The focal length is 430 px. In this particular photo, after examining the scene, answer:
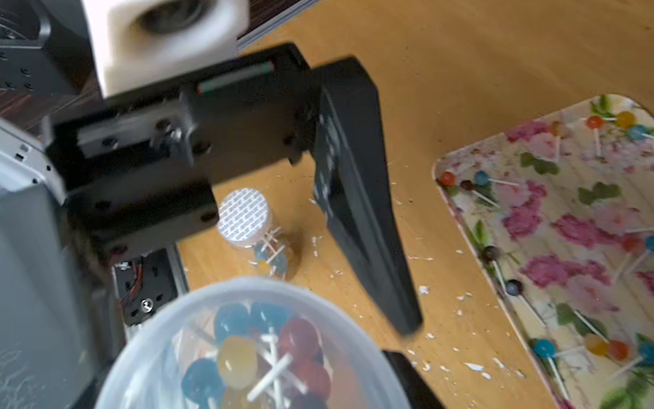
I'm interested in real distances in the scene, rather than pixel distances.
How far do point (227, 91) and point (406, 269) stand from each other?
0.082m

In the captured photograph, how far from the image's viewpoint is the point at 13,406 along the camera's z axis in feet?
1.587

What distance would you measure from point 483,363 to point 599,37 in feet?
1.285

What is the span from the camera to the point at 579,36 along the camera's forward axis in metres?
0.570

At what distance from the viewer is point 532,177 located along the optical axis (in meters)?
0.499

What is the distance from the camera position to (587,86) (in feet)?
1.768

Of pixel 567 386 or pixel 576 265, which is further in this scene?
pixel 576 265

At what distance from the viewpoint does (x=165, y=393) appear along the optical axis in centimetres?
8.0

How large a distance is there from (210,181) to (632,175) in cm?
46.0

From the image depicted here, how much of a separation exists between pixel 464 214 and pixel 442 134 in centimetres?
10.1

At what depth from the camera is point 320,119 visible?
0.162m

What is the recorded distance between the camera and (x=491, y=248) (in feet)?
1.524

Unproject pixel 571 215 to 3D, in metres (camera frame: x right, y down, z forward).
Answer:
(0.229, 0.004, 0.475)

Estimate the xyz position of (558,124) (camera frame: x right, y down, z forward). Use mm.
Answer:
(244, -86, 514)

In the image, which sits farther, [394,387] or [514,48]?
[514,48]

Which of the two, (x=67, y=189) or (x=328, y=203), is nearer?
(x=67, y=189)

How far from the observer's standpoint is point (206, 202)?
0.168m

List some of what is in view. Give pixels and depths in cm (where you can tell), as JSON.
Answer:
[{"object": "candies", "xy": [256, 380]}, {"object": "lidded jar", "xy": [244, 216], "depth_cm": 40.4}]
